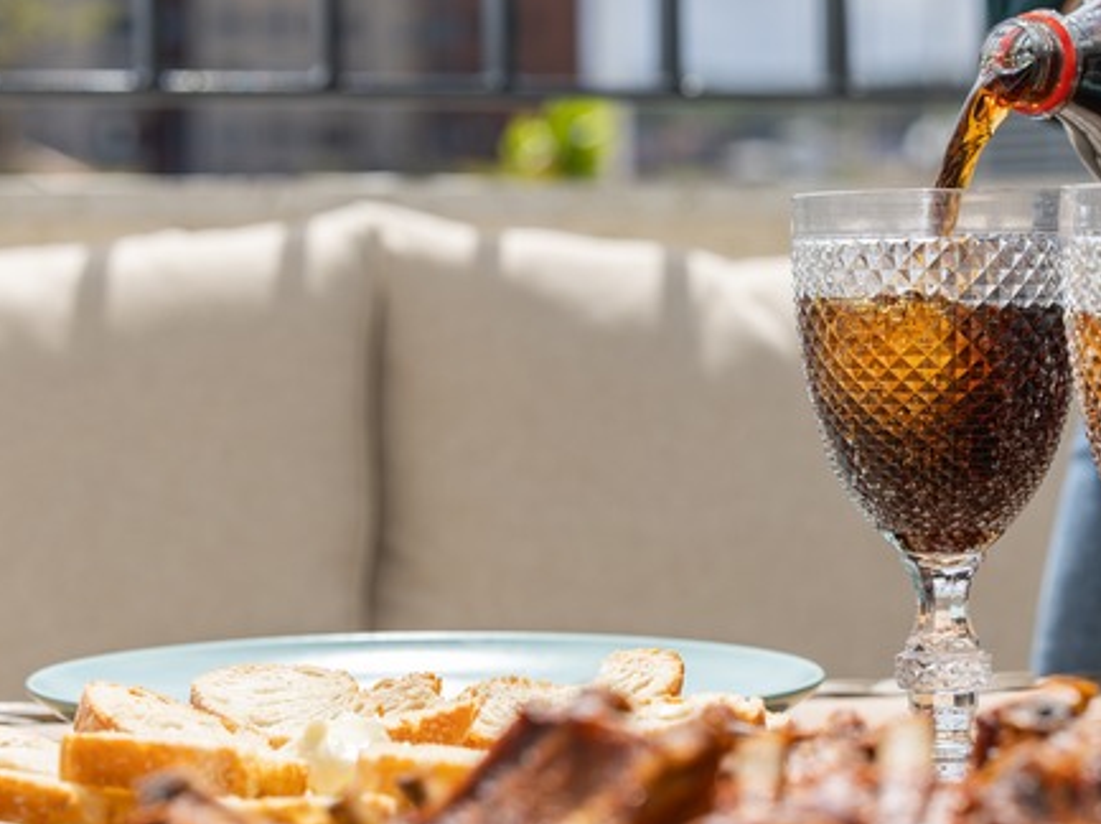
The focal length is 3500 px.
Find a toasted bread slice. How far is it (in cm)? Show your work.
Pixel: (179, 756)
Edge pixels: (64, 751), (303, 774)
Span in the image = sqrt((303 - 64)**2 + (774 - 751)**2) = 240 px
True span ~ 6.6 cm
Depth = focal length * true span / span in the image = 3500 * 6.6 / 240 = 96.2 cm
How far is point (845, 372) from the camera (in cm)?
108.3
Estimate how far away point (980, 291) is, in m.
1.065
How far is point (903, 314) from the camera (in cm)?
106.6
